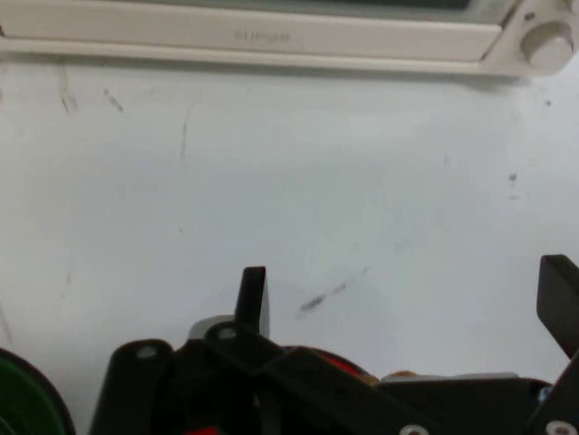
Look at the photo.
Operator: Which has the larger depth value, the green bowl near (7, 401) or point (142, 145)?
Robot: Point (142, 145)
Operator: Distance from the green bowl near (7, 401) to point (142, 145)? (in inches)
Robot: 8.8 inches
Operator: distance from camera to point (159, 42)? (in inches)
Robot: 19.8 inches
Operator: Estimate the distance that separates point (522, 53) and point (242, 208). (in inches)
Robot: 11.2 inches
